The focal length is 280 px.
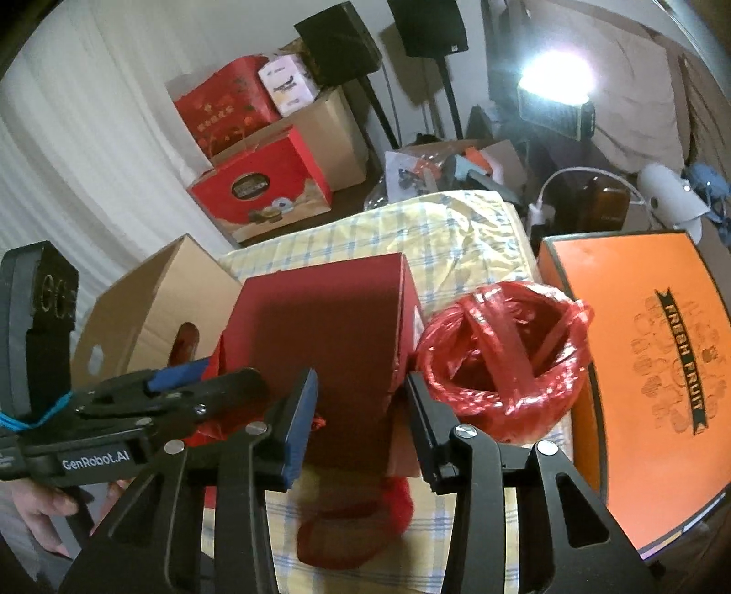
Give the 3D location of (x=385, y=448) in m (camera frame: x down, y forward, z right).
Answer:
(0.058, 0.101, 0.011)

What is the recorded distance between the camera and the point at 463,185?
539mm

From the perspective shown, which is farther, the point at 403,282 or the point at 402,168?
the point at 402,168

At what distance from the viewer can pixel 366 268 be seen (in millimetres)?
157

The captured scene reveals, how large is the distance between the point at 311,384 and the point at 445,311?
81 mm

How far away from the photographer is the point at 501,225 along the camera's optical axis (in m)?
0.260

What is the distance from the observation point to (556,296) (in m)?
0.119

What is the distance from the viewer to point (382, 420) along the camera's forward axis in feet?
0.351

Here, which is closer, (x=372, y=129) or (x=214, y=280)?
(x=214, y=280)

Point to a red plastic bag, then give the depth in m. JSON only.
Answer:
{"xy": [503, 347], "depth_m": 0.120}

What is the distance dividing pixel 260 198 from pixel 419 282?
0.571 meters

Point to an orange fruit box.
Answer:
[649,361]

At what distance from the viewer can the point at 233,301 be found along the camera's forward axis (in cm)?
32.7

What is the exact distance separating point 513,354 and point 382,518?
5.68 inches

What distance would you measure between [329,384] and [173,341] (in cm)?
20.2

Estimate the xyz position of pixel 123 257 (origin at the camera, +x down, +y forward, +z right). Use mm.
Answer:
(-94, 427, -490)

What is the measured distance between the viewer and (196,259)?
0.277 metres

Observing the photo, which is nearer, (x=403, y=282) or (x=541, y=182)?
(x=403, y=282)

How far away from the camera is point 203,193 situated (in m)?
0.634
